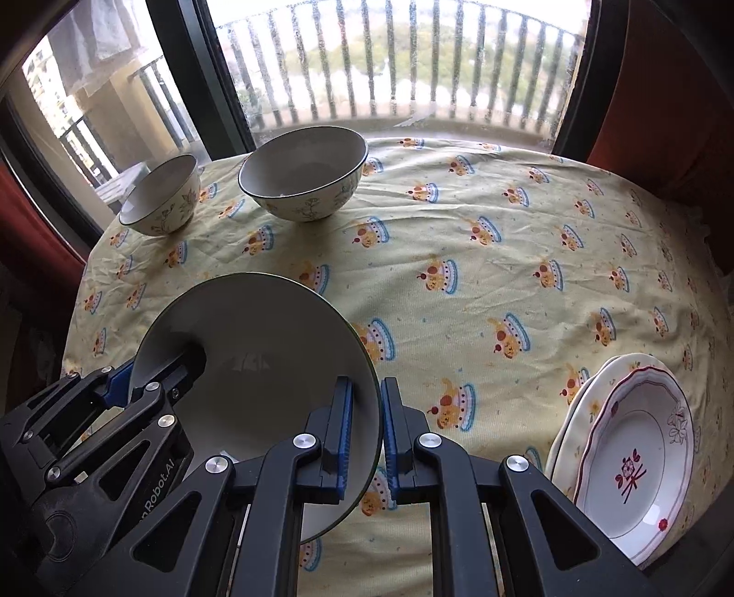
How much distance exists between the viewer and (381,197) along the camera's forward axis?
0.293 m

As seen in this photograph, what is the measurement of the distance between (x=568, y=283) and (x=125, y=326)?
495 mm

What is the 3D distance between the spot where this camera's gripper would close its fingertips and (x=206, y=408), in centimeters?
8.9

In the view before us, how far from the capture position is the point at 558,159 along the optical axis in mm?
319

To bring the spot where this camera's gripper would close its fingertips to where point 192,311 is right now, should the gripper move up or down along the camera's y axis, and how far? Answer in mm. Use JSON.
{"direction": "up", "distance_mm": 39}

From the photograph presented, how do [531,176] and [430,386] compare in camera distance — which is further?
[531,176]

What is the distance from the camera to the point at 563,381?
0.193m

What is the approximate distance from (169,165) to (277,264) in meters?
0.248

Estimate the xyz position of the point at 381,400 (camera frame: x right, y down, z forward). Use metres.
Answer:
(0.007, 0.032, 0.103)

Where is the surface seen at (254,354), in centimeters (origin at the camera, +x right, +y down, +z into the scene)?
(-5.7, 2.0, 13.8)

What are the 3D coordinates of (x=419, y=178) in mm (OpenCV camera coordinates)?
(65, -162, 305)

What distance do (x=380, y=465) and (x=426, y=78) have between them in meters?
2.070

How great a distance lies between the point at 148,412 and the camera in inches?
3.30

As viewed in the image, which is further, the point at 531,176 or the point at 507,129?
the point at 507,129

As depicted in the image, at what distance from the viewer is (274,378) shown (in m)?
0.139

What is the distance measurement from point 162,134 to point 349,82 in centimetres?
158.5

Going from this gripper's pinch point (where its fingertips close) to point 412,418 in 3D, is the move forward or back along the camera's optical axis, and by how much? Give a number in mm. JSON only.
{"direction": "back", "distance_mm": 40}

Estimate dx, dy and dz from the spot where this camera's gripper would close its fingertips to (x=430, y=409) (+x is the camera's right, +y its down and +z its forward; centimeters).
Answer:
(4.8, 3.3, 6.8)

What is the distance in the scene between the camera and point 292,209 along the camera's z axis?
0.739ft

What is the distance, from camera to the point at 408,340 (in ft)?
0.727

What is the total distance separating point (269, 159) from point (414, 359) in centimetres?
25.0

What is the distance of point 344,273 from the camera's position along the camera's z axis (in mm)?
253

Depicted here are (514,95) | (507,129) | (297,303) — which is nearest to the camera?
(297,303)

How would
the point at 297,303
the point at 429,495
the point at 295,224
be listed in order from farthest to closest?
1. the point at 295,224
2. the point at 297,303
3. the point at 429,495

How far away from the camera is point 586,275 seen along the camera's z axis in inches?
9.23

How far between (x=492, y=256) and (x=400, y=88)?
6.198 feet
